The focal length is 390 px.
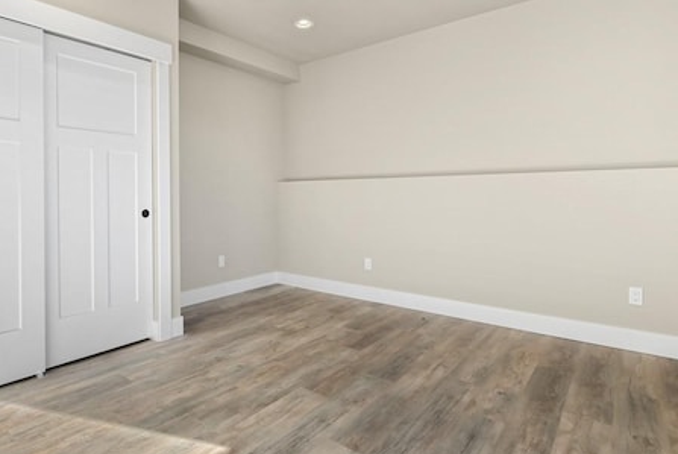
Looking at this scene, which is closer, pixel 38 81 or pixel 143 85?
pixel 38 81

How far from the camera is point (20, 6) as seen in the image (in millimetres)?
1946

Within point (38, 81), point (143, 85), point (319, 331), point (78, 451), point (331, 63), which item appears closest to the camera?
point (78, 451)

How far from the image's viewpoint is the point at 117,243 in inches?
105

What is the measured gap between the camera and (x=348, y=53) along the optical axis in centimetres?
437

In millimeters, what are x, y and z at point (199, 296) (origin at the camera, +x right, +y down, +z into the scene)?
(-1480, 716, 3951)

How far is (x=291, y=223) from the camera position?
482cm

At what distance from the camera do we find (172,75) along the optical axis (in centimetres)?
285

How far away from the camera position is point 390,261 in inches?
164

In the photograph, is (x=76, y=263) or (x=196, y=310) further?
(x=196, y=310)

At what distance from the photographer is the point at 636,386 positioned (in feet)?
8.46

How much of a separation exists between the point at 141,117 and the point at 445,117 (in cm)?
280

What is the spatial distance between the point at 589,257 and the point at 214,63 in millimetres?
3850

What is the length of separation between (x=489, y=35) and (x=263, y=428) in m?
3.61

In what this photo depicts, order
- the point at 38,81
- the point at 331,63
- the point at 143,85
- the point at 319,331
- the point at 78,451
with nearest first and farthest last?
1. the point at 78,451
2. the point at 38,81
3. the point at 143,85
4. the point at 319,331
5. the point at 331,63

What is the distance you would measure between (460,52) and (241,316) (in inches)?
127

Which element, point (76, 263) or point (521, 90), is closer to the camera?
point (76, 263)

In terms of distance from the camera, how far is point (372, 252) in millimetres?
4266

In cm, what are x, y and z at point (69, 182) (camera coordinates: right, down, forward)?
(-181, -29, 235)

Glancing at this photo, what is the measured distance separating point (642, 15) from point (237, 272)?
4207mm

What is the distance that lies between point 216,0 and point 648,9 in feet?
10.8

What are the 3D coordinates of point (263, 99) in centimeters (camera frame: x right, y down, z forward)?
(-96, -159, 458)

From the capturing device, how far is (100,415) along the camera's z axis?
1.93 metres
